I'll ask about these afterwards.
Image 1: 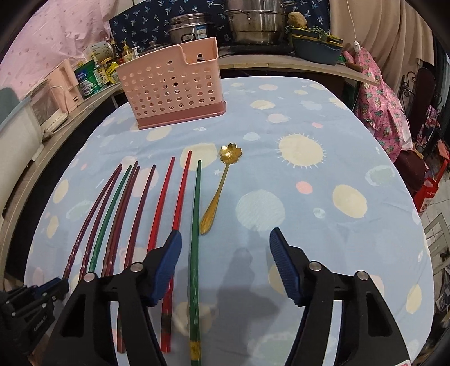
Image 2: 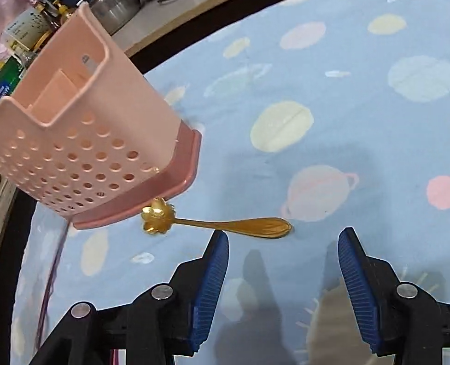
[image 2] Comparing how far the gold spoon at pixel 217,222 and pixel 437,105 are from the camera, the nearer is pixel 437,105.
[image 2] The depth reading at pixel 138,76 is 0.190 metres.
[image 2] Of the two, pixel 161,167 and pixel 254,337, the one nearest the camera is pixel 254,337.
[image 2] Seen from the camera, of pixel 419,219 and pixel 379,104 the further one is pixel 379,104.
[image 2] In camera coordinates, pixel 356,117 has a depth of 0.158 metres.
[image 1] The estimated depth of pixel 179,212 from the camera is 0.178 metres.
